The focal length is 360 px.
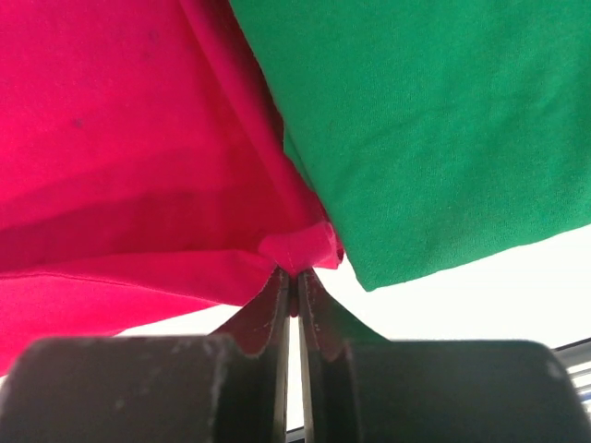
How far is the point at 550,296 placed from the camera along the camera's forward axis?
27.8 centimetres

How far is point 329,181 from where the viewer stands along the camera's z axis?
157 millimetres

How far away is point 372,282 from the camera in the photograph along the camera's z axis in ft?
0.627

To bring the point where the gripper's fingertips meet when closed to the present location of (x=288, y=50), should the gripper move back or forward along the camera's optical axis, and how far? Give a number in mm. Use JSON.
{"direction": "back", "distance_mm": 23}

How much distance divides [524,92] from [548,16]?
0.083 ft

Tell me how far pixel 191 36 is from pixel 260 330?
14.0cm

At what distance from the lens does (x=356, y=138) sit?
147mm

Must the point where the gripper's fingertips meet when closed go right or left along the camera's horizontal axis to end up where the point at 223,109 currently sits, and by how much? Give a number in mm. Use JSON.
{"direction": "left", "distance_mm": 35}

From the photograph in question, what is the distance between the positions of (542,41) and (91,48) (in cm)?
18.4

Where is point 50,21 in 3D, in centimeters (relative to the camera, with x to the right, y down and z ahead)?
(-10.6, -8.8, 15.3)

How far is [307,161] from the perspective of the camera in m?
0.152

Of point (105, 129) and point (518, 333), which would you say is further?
point (518, 333)

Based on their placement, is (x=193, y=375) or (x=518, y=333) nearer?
(x=193, y=375)

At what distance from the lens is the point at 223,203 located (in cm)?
19.9

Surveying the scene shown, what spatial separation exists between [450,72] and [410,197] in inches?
2.11

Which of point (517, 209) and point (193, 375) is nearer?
point (193, 375)

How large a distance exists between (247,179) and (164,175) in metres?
0.047

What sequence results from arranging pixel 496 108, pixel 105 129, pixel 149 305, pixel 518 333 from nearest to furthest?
pixel 496 108 < pixel 105 129 < pixel 149 305 < pixel 518 333

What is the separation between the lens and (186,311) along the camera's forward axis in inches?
9.43

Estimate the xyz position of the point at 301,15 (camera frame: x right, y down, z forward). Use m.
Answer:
(0.002, -0.071, 0.120)

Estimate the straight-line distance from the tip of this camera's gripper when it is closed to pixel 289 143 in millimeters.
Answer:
53

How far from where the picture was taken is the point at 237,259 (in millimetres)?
198

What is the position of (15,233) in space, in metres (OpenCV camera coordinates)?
(-0.163, 0.004, 0.206)

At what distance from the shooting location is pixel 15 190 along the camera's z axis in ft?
0.645

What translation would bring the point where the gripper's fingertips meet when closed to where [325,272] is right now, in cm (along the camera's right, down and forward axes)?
(2.1, 1.4, 10.0)

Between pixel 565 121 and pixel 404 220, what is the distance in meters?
0.073

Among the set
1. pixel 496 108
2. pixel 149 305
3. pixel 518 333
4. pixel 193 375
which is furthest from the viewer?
pixel 518 333
